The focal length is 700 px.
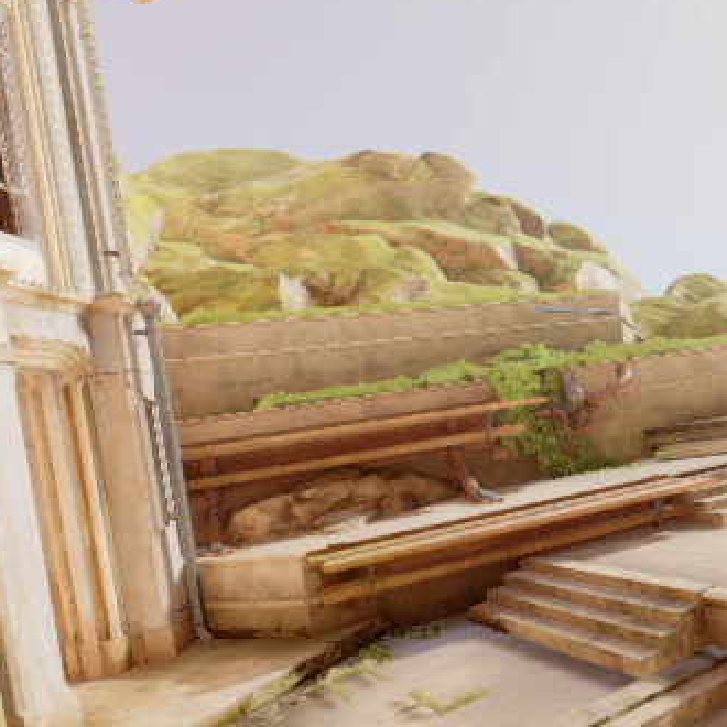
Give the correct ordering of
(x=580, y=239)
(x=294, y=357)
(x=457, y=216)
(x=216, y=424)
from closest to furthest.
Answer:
(x=216, y=424) → (x=294, y=357) → (x=457, y=216) → (x=580, y=239)

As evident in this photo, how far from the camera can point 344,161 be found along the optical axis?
89.6ft

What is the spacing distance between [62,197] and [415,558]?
6159mm

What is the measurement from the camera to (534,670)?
268 inches

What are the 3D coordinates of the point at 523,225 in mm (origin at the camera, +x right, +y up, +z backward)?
(6495, 5444, -28026)

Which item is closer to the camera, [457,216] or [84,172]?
[84,172]

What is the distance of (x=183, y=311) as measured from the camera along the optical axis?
16.7 meters

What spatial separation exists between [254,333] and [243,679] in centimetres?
638

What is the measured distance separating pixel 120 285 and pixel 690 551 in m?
8.10

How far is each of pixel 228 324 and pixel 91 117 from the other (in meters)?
3.73

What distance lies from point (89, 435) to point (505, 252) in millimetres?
16711

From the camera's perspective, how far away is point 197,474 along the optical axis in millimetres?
11455

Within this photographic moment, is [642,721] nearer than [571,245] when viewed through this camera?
Yes

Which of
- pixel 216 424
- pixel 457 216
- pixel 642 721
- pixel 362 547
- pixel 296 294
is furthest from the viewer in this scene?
pixel 457 216

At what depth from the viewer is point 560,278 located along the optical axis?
74.8 ft

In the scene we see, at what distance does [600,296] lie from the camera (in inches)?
599

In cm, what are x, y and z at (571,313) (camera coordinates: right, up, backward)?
(456, 107, -1493)

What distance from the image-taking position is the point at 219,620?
9.44m

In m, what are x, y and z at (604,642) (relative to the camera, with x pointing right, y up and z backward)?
(2.48, -2.85, -6.72)

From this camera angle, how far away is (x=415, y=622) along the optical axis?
29.6 ft

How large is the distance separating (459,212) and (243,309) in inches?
490

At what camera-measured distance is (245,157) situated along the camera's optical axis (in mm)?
30721
